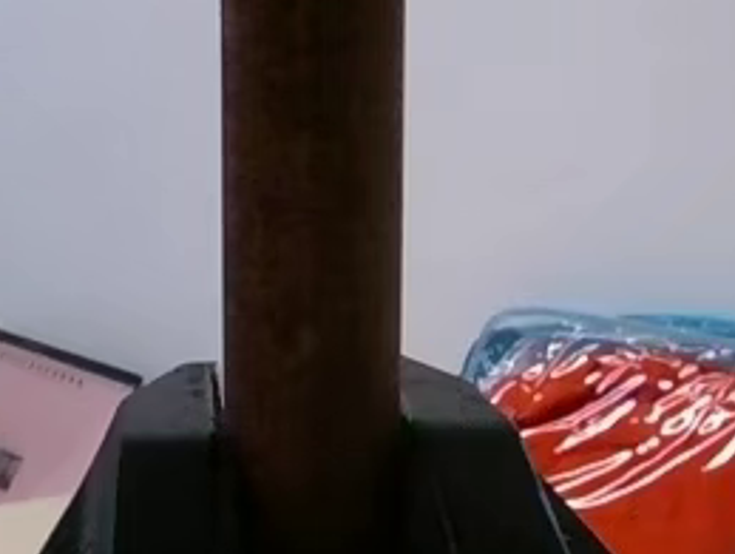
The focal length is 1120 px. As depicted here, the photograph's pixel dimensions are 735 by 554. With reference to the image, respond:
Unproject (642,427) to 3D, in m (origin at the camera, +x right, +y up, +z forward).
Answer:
(0.145, -0.081, 0.636)

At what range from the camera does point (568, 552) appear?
0.070 metres

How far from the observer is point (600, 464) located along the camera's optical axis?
63.6 cm

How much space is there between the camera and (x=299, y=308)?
0.075 meters

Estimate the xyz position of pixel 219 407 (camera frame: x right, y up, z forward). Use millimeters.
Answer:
(-10, -9, 79)

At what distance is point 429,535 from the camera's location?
0.232 ft

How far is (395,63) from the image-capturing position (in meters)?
0.079

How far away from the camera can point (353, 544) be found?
0.076 m

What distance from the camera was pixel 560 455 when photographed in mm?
649

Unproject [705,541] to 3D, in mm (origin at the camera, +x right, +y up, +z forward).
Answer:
(166, -132, 594)

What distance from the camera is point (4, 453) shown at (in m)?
1.035

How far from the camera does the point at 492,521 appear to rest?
7.1 cm
